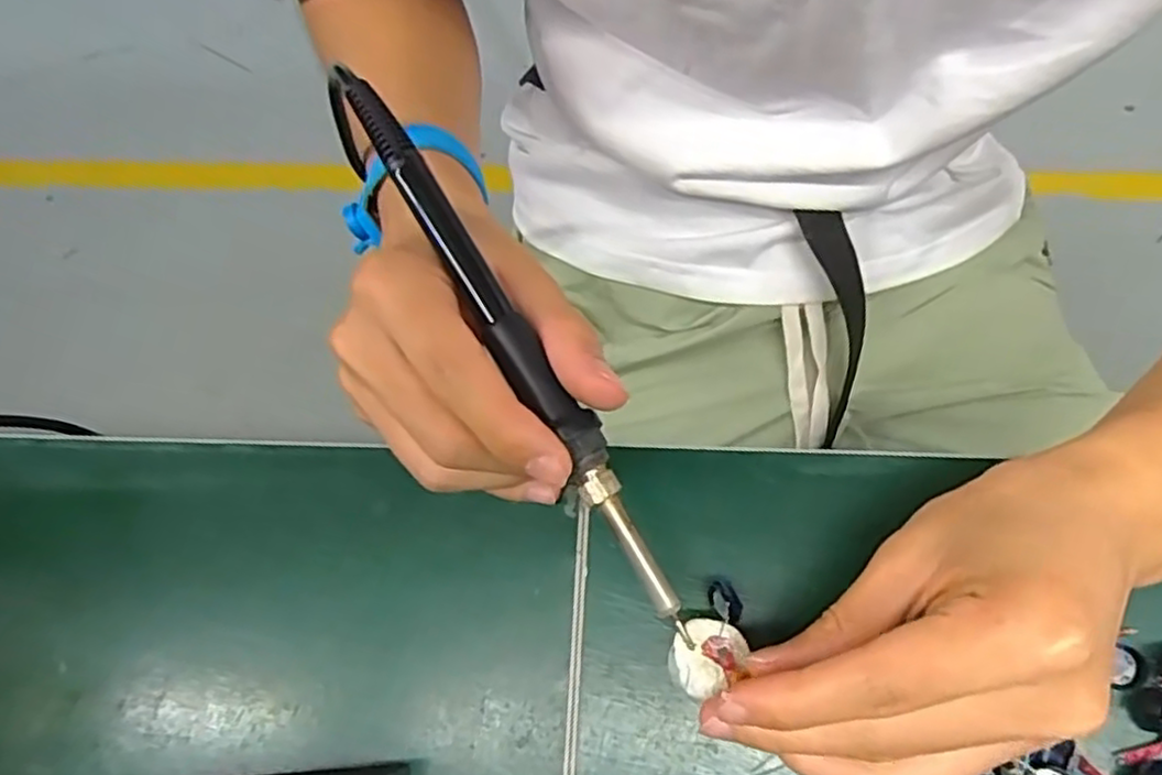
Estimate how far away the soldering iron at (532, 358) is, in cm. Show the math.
Edge pixels: (328, 78), (678, 600)
Physical size across the view ≈ 20.3 cm
Apparent size = √((678 - 328)² + (600 - 78)²) = 628 px
Focal length ≈ 760 px
Depth = focal length × physical size / apparent size = 760 × 20.3 / 628 = 24.6 cm
